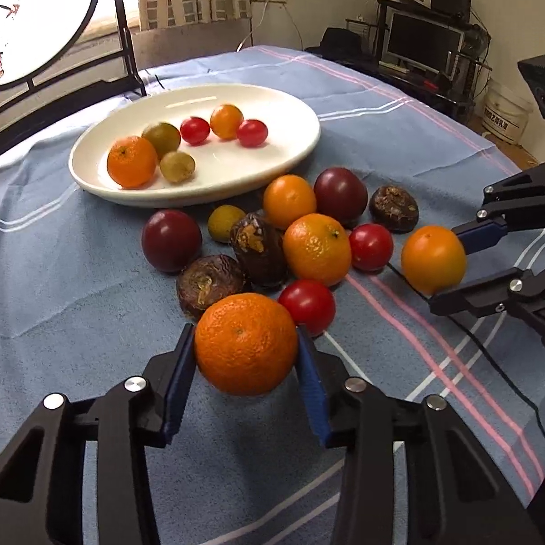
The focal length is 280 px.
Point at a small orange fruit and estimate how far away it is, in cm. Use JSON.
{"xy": [247, 342], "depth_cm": 10.1}
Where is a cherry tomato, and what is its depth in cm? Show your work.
Pixel: (307, 301)
Edges: (286, 287), (331, 321)
Span in the image = √((331 − 286)² + (321 − 287)²) = 56 px
Real span ≈ 2.9 cm
Distance = focal length × real span / span in the image = 280 × 2.9 / 56 = 14.5 cm
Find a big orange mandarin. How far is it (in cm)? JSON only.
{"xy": [131, 157], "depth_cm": 20.2}
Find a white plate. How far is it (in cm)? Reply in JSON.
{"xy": [229, 170], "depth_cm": 23.8}
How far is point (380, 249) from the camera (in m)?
0.157
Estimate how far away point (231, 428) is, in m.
0.116
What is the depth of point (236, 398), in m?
0.126
